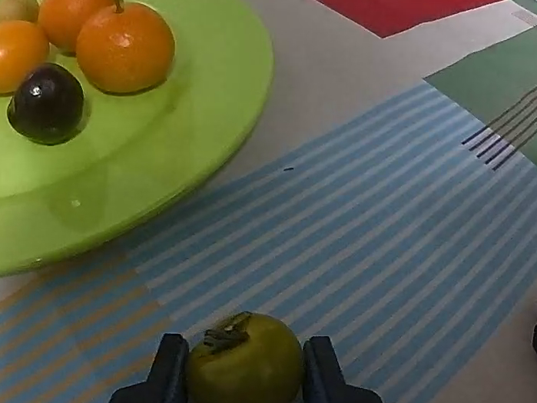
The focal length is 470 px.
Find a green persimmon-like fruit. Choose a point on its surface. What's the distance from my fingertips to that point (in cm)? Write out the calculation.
Where the fingertips would meet: at (244, 352), depth ≈ 13.1 cm
Green persimmon-like fruit: at (246, 367), depth ≈ 10.3 cm
Ahead = object depth - fingertip depth = 10.3 - 13.1 = -2.8 cm
Right of the fingertips ≈ 0.0 cm
Down from the fingertips ≈ -0.4 cm
Total distance = √(ahead² + right² + down²) = √((-2.8)² + 0.0² + (-0.4)²) = 2.8 cm
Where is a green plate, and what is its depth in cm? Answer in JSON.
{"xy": [173, 138], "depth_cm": 16.4}
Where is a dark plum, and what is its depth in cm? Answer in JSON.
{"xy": [46, 104], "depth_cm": 15.4}
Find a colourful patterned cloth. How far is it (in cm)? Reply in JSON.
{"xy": [404, 208], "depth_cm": 16.5}
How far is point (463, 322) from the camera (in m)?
0.138
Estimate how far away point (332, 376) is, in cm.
10.1
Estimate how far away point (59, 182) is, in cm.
15.7
